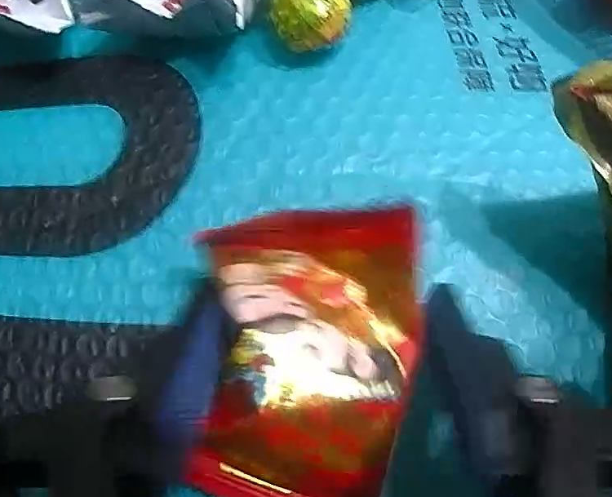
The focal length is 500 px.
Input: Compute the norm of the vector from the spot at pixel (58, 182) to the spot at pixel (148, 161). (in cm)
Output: Roughly 3.1 cm
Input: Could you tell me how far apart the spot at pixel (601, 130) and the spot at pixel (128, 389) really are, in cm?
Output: Roughly 11.2 cm
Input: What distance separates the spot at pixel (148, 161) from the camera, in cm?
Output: Roughly 14.8 cm
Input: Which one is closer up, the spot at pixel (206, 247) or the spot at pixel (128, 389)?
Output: The spot at pixel (128, 389)
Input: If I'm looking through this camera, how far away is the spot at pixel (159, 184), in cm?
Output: Roughly 14.5 cm
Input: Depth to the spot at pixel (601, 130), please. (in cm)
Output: Roughly 9.8 cm
